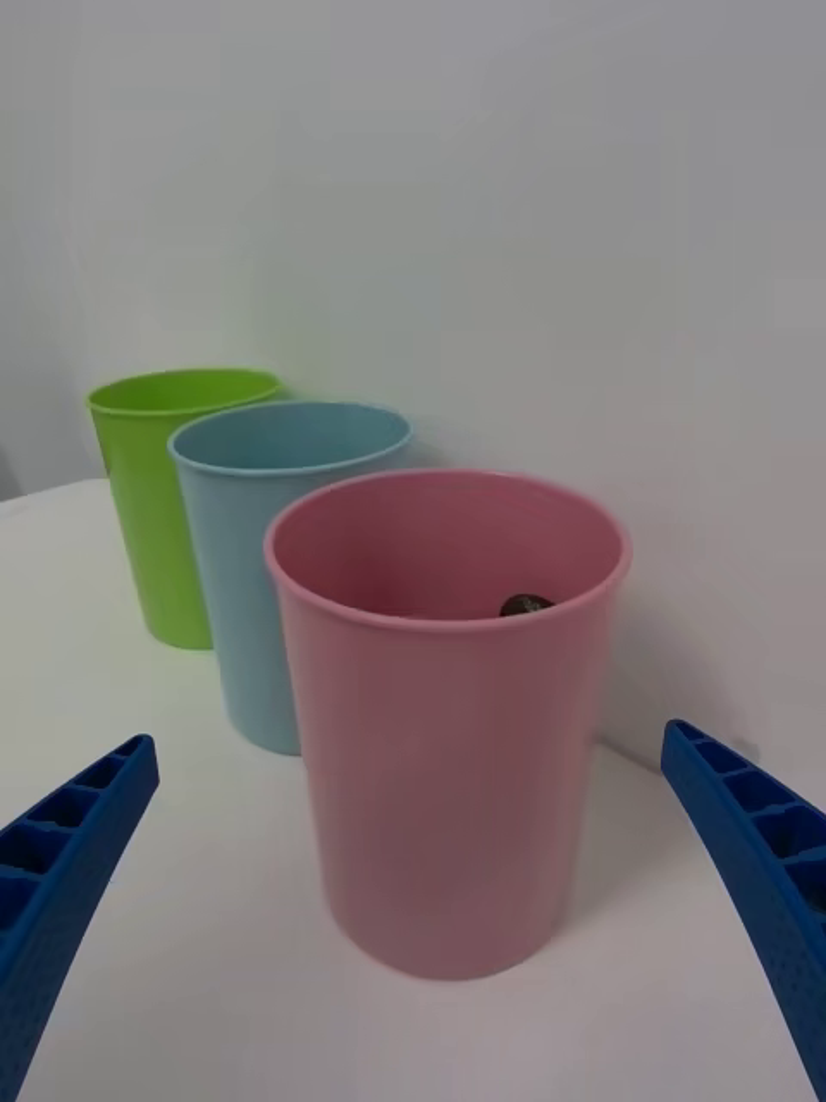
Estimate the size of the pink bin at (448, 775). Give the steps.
Physical span ≈ 26.4 cm
Edges: (447, 470), (447, 977)
Span in pixels = 977 − 470 = 507 px
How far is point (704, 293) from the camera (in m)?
0.35
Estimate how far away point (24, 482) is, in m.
1.37
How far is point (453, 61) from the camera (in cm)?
40.0
